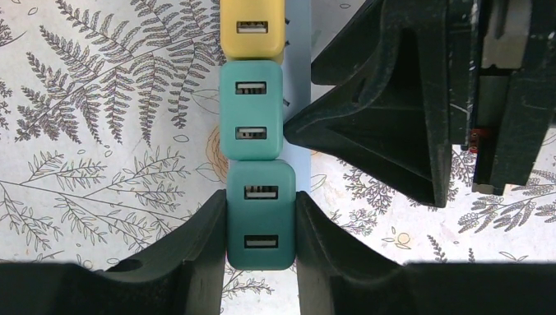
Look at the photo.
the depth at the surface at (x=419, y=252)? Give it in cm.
The surface at (x=419, y=252) sits about 22 cm away.
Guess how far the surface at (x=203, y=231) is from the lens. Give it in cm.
Roughly 10 cm.
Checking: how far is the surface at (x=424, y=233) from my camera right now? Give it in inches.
9 in.
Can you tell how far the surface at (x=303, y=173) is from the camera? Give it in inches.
8 in, roughly.
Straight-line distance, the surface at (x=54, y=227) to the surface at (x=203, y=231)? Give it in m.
Roughly 0.17 m in a straight line.
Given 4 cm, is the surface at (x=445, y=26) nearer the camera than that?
no
